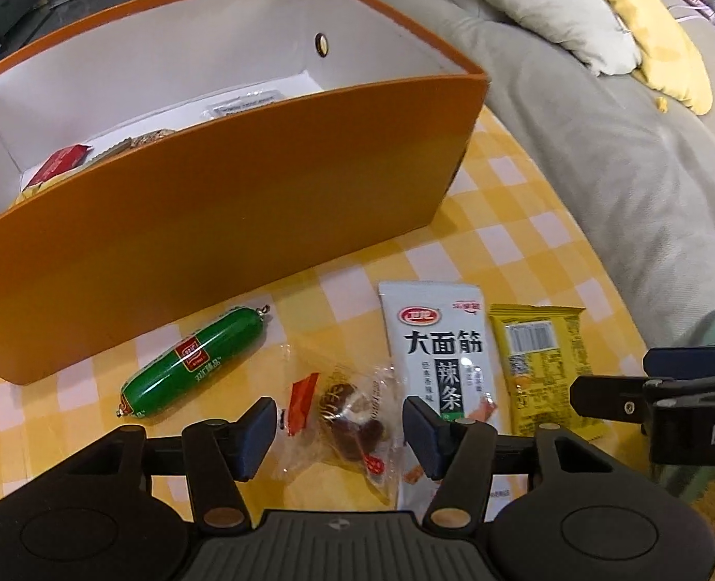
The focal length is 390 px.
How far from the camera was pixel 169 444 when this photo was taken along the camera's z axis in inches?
3.46

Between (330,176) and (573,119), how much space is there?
449 mm

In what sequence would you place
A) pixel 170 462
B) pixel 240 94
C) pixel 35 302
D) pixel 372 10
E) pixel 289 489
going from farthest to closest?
pixel 240 94 > pixel 372 10 > pixel 289 489 > pixel 35 302 > pixel 170 462

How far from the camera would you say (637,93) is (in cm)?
47.8

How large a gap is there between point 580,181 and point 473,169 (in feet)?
0.804

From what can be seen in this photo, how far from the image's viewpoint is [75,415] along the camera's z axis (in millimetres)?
162

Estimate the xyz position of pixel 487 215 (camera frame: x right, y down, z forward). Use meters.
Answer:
(0.094, -0.054, 0.265)

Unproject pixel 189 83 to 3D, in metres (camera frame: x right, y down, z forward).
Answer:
(-0.143, -0.184, 0.280)

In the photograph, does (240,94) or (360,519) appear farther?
(240,94)

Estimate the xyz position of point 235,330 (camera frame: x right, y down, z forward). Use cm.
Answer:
(-5.9, 1.9, 18.2)

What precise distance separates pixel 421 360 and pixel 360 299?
50 millimetres

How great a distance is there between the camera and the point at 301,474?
0.170 m

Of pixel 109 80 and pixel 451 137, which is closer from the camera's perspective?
pixel 451 137

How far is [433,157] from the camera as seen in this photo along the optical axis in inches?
7.54

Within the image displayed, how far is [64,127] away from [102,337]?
21.1 centimetres

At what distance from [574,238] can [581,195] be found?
8.34 inches

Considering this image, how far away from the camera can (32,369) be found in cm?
15.5

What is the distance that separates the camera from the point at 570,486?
6.1cm

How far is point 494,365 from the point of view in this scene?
0.679 ft

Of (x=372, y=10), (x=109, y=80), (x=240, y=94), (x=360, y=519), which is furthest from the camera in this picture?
(x=240, y=94)

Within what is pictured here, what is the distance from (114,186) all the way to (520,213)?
0.264 metres

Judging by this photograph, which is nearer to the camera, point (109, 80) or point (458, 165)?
point (458, 165)

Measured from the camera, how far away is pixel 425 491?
16.3 centimetres
